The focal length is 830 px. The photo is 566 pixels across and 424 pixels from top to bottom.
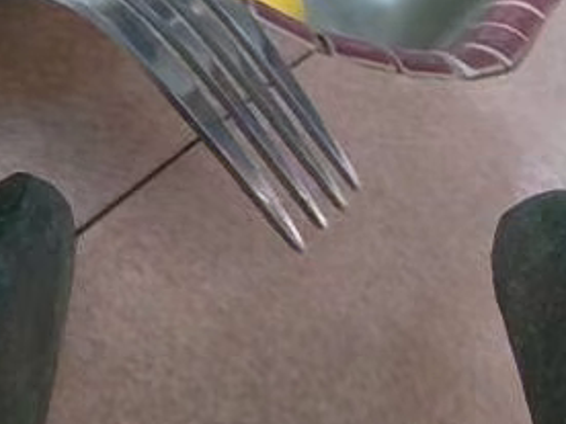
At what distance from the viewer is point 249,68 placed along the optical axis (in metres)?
0.115

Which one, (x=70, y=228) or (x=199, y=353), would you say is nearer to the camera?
(x=70, y=228)

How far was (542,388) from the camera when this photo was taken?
0.094 metres

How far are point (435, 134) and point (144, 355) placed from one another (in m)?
0.095

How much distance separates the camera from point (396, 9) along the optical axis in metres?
0.450

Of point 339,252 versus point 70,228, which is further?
point 339,252

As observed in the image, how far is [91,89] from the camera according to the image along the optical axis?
5.50 inches

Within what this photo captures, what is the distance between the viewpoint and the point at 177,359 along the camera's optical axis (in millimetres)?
122

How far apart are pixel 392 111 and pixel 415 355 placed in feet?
0.196

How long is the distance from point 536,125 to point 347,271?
89 mm

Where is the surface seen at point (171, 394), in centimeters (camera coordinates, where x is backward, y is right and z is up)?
(-11.8, -1.6, -2.6)

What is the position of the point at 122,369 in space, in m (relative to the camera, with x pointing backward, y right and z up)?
(-0.116, -0.023, -0.022)

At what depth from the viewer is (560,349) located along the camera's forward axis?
0.288 ft

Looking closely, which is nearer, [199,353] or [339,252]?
[199,353]

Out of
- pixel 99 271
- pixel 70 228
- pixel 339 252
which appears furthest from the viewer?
pixel 339 252

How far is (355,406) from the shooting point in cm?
13.4

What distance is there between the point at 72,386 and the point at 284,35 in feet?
0.308

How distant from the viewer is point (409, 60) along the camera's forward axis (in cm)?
19.9

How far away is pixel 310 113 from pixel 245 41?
0.016 m

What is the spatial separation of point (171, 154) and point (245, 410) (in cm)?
4.6

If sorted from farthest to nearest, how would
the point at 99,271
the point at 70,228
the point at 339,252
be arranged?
the point at 339,252, the point at 99,271, the point at 70,228

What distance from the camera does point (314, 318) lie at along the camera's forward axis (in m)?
0.140

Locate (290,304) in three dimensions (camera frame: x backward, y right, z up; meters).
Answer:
(-0.138, 0.001, -0.015)
